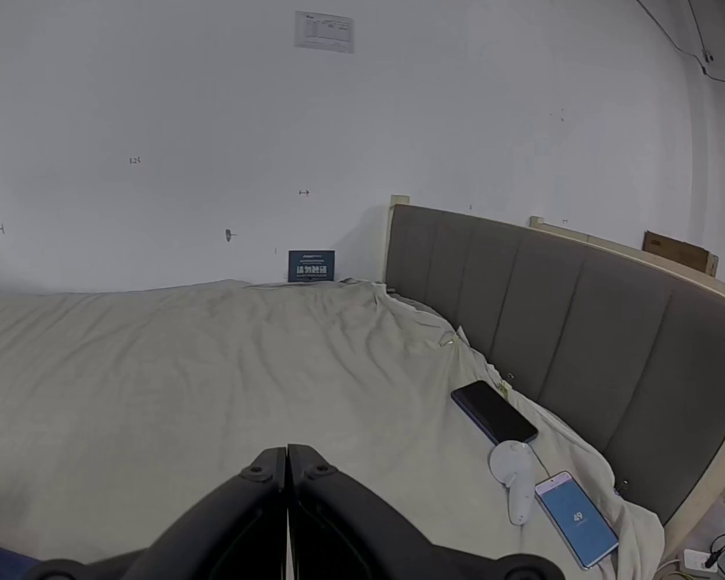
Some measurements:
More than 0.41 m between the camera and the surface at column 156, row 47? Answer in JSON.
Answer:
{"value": true}
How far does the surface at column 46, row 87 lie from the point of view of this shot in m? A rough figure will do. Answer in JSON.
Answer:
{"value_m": 0.66}
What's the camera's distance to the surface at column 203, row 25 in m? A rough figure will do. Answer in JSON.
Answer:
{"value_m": 0.83}
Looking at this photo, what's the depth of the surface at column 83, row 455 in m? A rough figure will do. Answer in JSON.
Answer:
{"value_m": 0.30}
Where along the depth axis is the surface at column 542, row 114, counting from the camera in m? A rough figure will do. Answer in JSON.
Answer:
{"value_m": 1.42}
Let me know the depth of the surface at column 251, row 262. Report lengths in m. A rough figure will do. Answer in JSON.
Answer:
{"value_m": 1.16}
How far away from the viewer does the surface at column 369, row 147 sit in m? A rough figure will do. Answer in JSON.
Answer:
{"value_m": 1.19}
